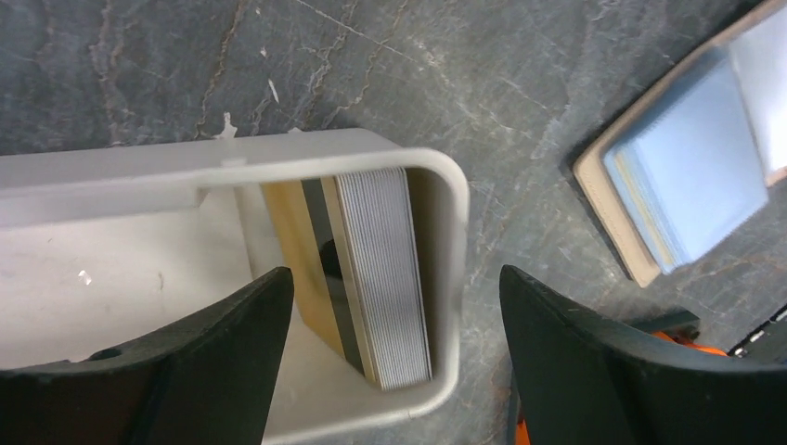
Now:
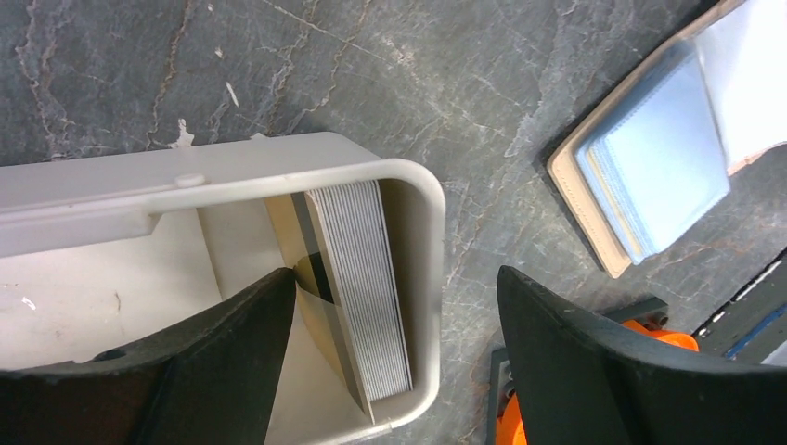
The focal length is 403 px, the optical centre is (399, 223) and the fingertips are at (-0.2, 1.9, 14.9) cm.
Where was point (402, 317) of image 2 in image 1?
[425, 311]
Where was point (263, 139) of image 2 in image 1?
[299, 133]
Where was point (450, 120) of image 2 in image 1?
[478, 121]
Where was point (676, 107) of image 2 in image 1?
[708, 112]
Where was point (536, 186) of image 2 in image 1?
[562, 190]
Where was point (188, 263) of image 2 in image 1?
[224, 249]
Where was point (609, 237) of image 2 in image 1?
[636, 244]
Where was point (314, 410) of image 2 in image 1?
[332, 394]
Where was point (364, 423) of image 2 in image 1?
[382, 411]
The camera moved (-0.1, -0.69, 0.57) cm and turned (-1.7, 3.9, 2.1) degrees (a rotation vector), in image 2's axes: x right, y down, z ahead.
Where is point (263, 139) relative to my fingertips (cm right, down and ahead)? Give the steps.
Match in image 1: (299, 133)
Lens distortion: small
Without the rotation = (299, 133) rotated by (1.7, -3.9, -2.1) degrees = (265, 123)
Parallax in y = 123 - 139 = -16 px
Pixels from centre = 123 - 223 = -100 px
Depth = (focal length · move down - pixels from centre · move ahead) / parallax = (403 · (-0.69) - (-100) · 0.57) / (-16) = (-278.07 - (-57)) / (-16) = -221.07 / (-16) = 13.8 cm
Right of the camera = (x - centre x) · depth / focal length = (263 - 399) · 13.8 / 403 = -4.7 cm
Down from the camera = (y - centre y) · depth / focal length = (139 - 223) · 13.8 / 403 = -2.9 cm
Offset = (right, down, depth) - fingertips = (-4.7, -2.9, 13.8) - (-0.2, 1.9, 14.9) = (-4.5, -4.8, -1.1) cm
Between the fingers? no
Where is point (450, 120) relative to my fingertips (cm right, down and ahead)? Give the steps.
Match in image 1: (478, 121)
Lens distortion: small
Without the rotation = (478, 121) rotated by (1.7, -3.9, -2.1) degrees = (446, 107)
Parallax in y = 107 - 120 = -13 px
Pixels from centre = 107 - 223 = -116 px
Depth = (focal length · move down - pixels from centre · move ahead) / parallax = (403 · (-0.69) - (-116) · 0.57) / (-13) = (-278.07 - (-66.12)) / (-13) = -211.95 / (-13) = 16.3 cm
Right of the camera = (x - centre x) · depth / focal length = (450 - 399) · 16.3 / 403 = 2.1 cm
Down from the camera = (y - centre y) · depth / focal length = (120 - 223) · 16.3 / 403 = -4.2 cm
Offset = (right, down, depth) - fingertips = (2.1, -4.2, 16.3) - (-0.2, 1.9, 14.9) = (2.3, -6.1, 1.4) cm
Between the fingers? no
